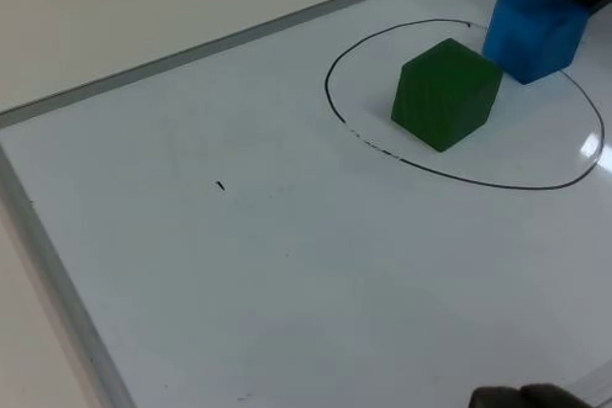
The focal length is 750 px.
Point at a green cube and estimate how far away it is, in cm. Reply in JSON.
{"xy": [444, 96], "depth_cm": 51.3}
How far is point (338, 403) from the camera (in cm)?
41.7
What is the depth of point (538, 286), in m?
0.466
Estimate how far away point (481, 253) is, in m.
0.484
